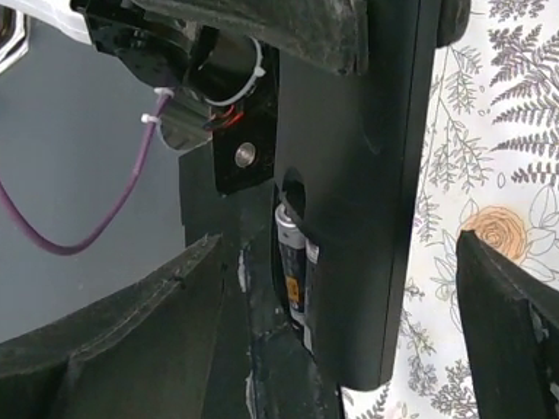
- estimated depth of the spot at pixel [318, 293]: 14.7 centimetres
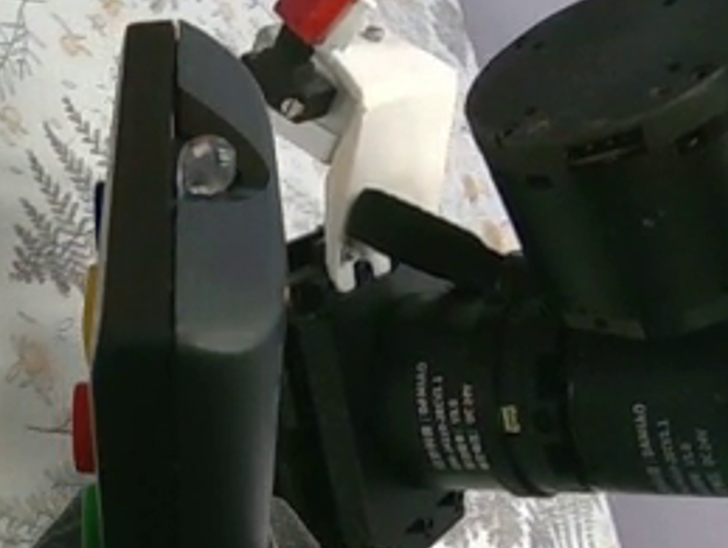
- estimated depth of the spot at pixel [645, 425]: 26.4 centimetres
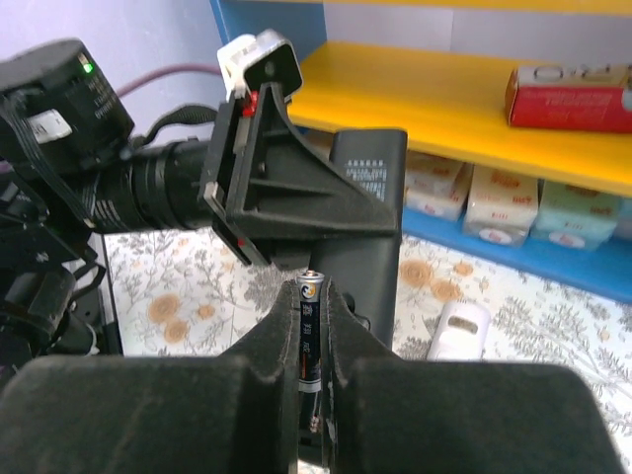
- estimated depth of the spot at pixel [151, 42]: 53.6 centimetres
